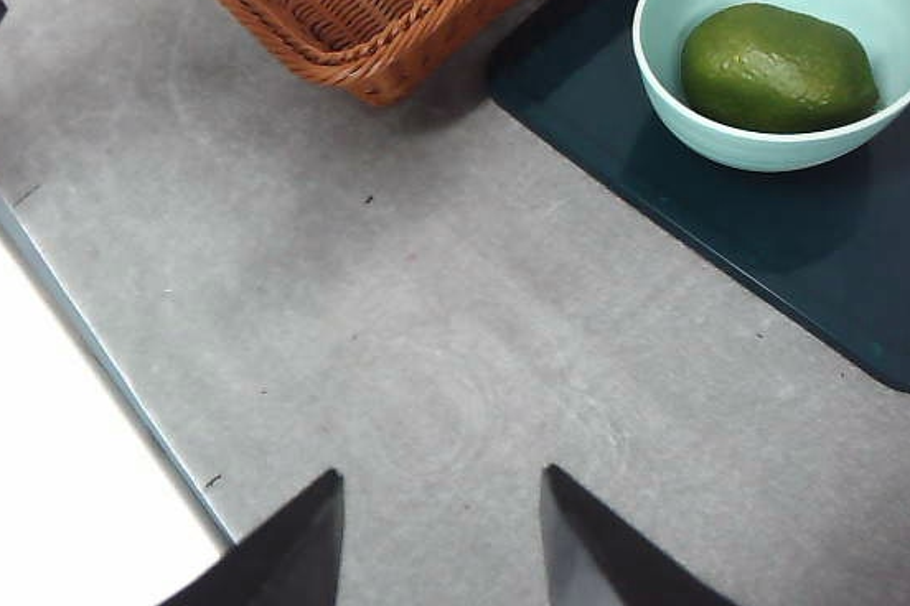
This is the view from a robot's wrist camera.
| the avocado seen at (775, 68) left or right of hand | right |
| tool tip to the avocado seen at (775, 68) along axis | 8 in |
